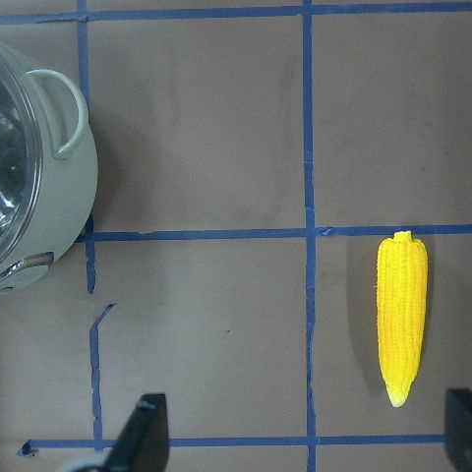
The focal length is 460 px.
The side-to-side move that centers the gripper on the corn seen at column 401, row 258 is 12 cm to the right.
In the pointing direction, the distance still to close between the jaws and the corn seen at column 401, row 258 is 30 cm.
